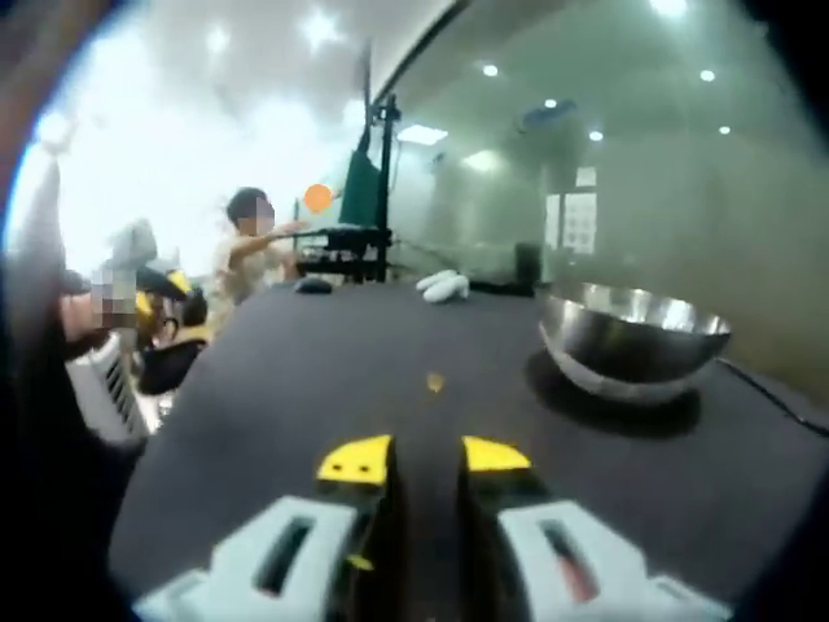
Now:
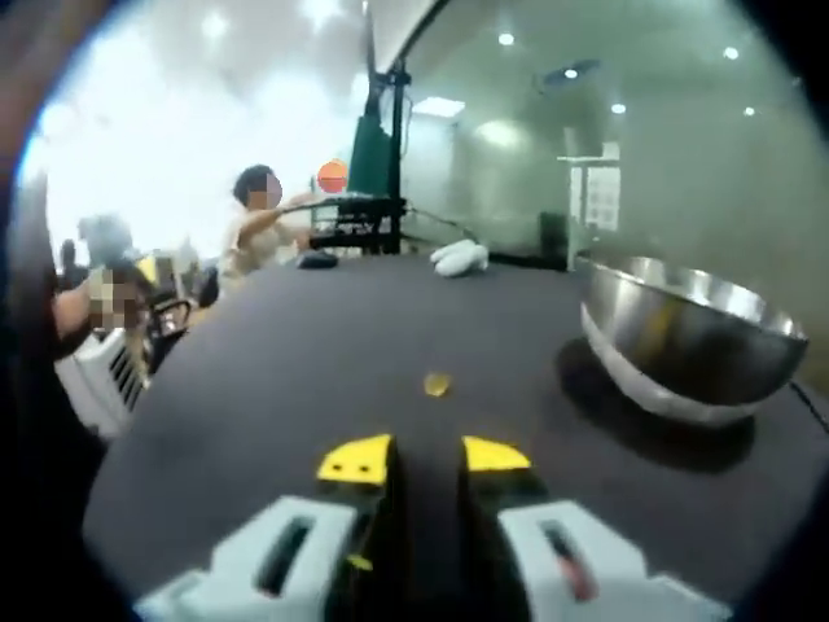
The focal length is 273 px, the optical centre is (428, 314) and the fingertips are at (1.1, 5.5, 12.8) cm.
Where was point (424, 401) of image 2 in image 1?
[419, 405]
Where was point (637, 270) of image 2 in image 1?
[585, 295]
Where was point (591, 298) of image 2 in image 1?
[545, 319]
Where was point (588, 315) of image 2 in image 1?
[544, 331]
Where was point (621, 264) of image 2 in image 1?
[573, 291]
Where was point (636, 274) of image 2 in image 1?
[582, 299]
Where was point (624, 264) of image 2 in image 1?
[577, 291]
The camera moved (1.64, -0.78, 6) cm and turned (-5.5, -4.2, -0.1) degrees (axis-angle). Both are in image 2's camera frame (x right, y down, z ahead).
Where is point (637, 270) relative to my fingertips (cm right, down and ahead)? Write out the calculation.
Same point in image 1: (585, 295)
Lens distortion: too large to triangulate
Depth by eye ≈ 19.1 cm
Right of the camera ≈ 19.0 cm
Down from the camera ≈ -4.0 cm
Offset = (right, down, depth) − fingertips = (19.0, -4.0, 19.1) − (1.1, 5.5, 12.8) = (17.9, -9.5, 6.3) cm
Would closing now pinch that exact spot? no
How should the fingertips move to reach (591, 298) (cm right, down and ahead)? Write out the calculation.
Same point in image 1: (545, 319)
Lens distortion: too large to triangulate
Depth by eye ≈ 13.4 cm
Right of the camera ≈ 9.2 cm
Down from the camera ≈ -0.9 cm
Offset = (right, down, depth) − fingertips = (9.2, -0.9, 13.4) − (1.1, 5.5, 12.8) = (8.1, -6.4, 0.6) cm
Would closing now pinch that exact spot? no
